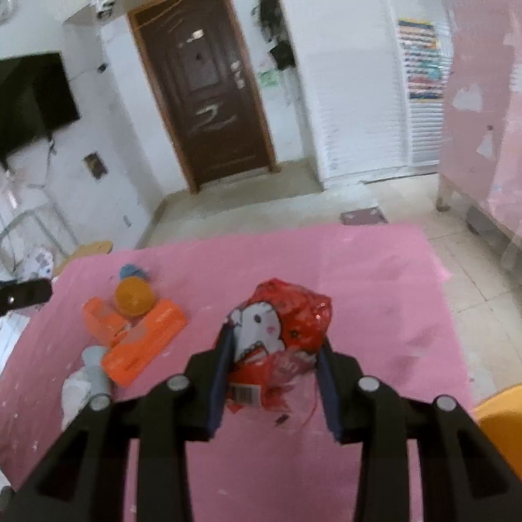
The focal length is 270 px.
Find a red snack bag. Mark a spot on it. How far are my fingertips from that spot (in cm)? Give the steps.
Where the fingertips would meet: at (275, 345), depth: about 12.9 cm
Red snack bag: at (280, 327), depth: about 10.7 cm
Ahead = object depth - fingertip depth = 10.7 - 12.9 = -2.2 cm
Right of the fingertips: about 0.2 cm
Down from the fingertips: about -1.4 cm
Distance = sqrt(ahead^2 + right^2 + down^2) = sqrt((-2.2)^2 + 0.2^2 + (-1.4)^2) = 2.6 cm
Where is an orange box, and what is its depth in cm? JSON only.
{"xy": [125, 362], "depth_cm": 19.0}
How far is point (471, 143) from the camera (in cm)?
94.6
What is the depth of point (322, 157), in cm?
178.1
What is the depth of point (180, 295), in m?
0.268
